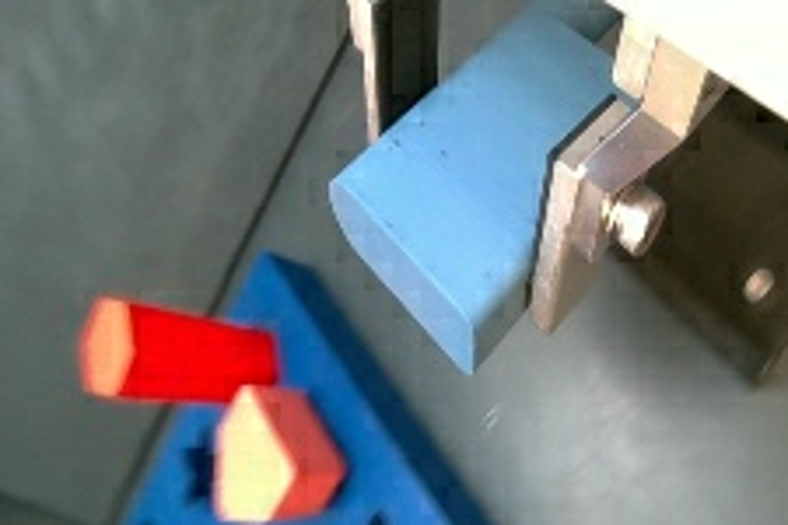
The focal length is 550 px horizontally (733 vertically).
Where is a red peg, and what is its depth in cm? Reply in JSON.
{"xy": [127, 351], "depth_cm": 27.1}
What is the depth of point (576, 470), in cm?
30.8
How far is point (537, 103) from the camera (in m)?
0.158
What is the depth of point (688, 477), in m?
0.281
